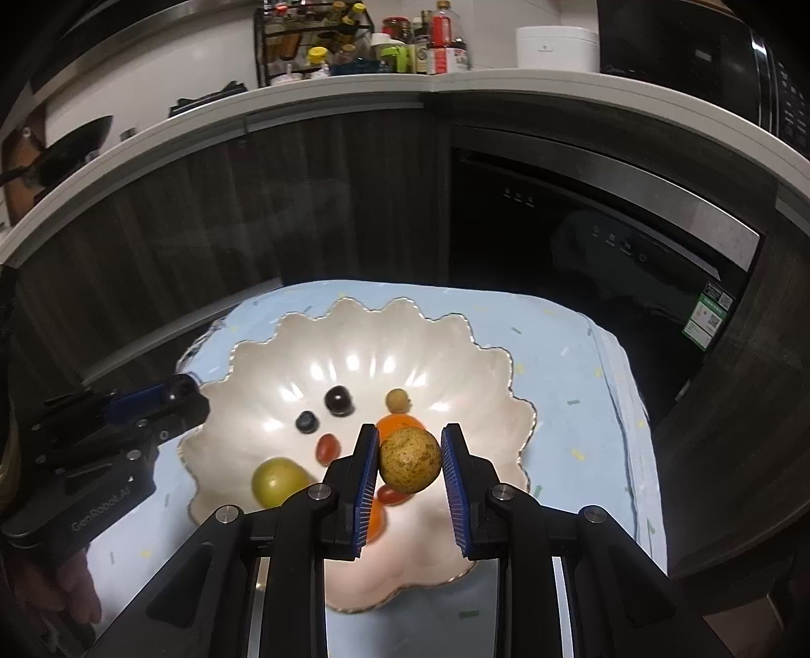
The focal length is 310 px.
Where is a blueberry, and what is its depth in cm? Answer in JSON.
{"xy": [306, 421], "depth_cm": 27.3}
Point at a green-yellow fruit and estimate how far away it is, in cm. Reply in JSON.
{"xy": [278, 480], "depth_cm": 19.8}
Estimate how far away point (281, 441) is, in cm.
27.1
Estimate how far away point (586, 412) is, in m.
0.275
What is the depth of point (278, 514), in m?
0.067
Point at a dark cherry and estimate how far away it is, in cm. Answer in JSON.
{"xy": [337, 399], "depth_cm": 28.2}
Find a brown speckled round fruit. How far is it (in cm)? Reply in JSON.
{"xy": [409, 459], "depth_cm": 10.6}
